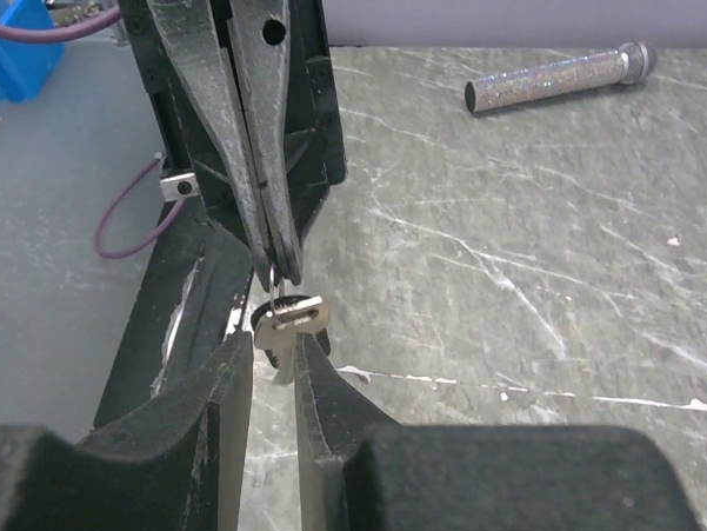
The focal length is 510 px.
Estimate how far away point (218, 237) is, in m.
0.588
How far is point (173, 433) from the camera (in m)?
0.077
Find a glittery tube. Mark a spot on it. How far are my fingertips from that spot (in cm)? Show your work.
Where the fingertips would meet: at (270, 344), depth: about 14.9 cm
Glittery tube: at (622, 65), depth: about 62.1 cm
Forward = object depth - fingertip depth = 62.1 - 14.9 = 47.2 cm
Right of the fingertips: about 41.5 cm
Down from the fingertips: about -28.3 cm
Distance = sqrt(forward^2 + right^2 + down^2) = sqrt(47.2^2 + 41.5^2 + (-28.3)^2) = 68.9 cm
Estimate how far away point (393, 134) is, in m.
0.650
